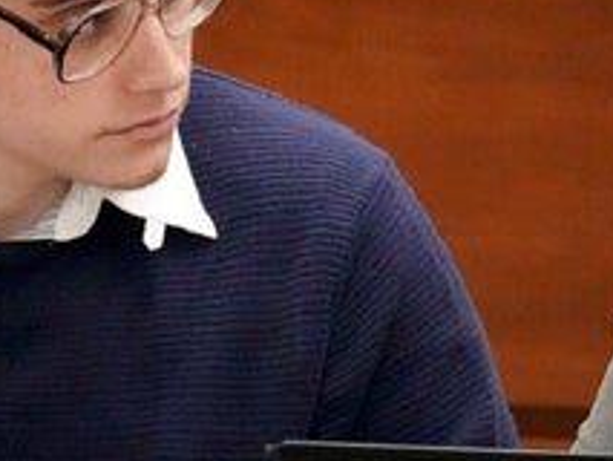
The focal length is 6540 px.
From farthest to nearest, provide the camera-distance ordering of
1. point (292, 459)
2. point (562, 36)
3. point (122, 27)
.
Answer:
point (562, 36) → point (122, 27) → point (292, 459)

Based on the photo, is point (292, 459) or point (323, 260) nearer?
point (292, 459)

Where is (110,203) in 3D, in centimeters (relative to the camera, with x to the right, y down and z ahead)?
(-16, -2, 531)

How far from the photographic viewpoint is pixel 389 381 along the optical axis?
5.27 m

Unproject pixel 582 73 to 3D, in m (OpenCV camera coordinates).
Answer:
(0.30, -0.17, 7.20)

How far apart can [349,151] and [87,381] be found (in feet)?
0.99

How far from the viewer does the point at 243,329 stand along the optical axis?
5.25m

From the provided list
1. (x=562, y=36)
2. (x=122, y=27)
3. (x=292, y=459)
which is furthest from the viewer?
(x=562, y=36)

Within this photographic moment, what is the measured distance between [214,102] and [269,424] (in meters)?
0.34

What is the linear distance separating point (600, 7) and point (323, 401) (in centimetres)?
193

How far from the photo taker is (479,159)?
7.32 m

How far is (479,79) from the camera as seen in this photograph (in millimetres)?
7279

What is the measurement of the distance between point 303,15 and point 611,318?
48 cm

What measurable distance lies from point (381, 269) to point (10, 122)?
1.09 ft

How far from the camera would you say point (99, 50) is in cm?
510

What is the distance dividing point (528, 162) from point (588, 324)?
19 centimetres

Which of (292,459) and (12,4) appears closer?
(292,459)

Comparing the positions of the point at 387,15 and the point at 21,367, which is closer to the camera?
the point at 21,367

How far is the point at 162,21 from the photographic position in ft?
16.8

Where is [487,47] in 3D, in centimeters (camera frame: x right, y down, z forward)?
(20, -20, 725)

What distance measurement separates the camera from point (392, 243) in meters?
5.30

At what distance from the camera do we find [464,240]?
7361 mm

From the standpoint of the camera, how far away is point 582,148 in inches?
285
